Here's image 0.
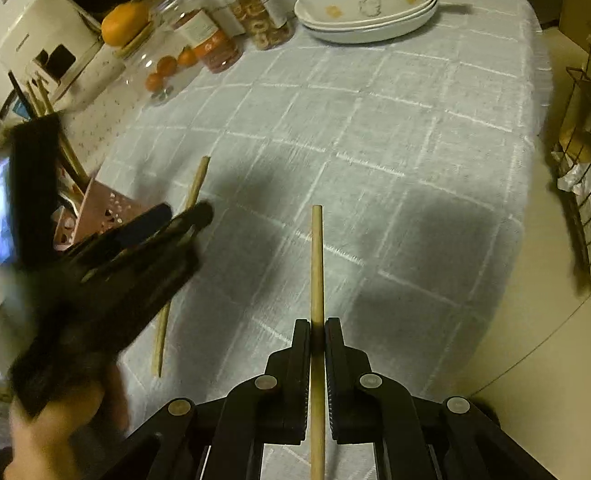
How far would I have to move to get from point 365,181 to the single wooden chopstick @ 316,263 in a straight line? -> Approximately 100 millimeters.
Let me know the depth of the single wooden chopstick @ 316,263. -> Approximately 133 millimeters.
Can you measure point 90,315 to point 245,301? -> roughly 142 millimeters
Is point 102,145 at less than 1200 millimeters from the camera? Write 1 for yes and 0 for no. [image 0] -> 1
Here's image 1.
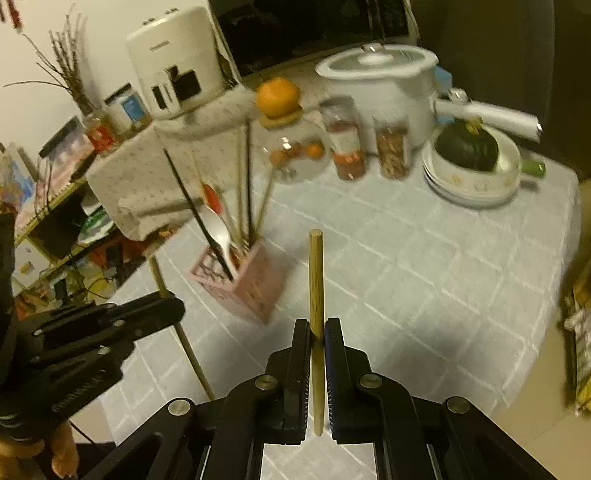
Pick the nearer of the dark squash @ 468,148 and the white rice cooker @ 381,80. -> I'd say the dark squash.
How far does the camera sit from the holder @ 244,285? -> The camera is 307 millimeters from the holder @ 244,285.
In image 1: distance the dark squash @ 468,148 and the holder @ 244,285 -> About 351 millimeters.
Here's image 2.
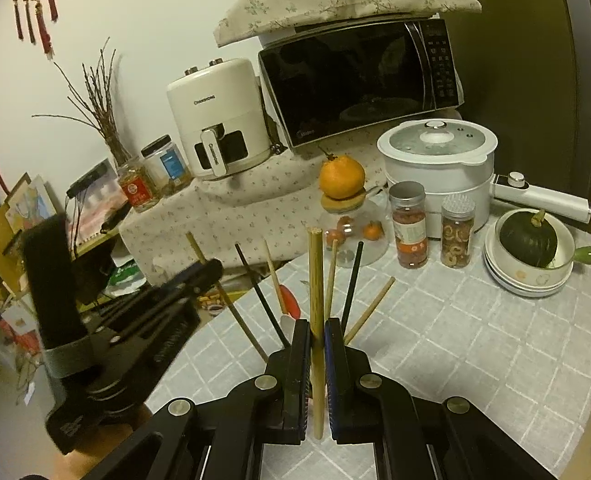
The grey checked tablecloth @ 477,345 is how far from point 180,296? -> The distance is about 379 millimeters.
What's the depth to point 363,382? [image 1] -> It's about 71 millimeters away.
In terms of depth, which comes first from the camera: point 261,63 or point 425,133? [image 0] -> Point 425,133 is nearer.
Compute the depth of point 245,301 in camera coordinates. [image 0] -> Roughly 217 millimeters.
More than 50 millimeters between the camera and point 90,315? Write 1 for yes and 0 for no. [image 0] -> 1
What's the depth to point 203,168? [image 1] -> It's roughly 769 millimeters from the lens.
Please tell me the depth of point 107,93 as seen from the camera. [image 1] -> About 767 millimeters from the camera.
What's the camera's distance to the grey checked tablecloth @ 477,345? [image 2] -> Roughly 318 millimeters.
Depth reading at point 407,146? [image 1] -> I'd estimate 423 millimeters.
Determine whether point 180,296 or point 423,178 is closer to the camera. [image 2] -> Point 180,296 sits closer.
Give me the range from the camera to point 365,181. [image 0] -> Close to 205 millimeters.
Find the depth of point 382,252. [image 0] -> Somewhere near 184 millimeters.
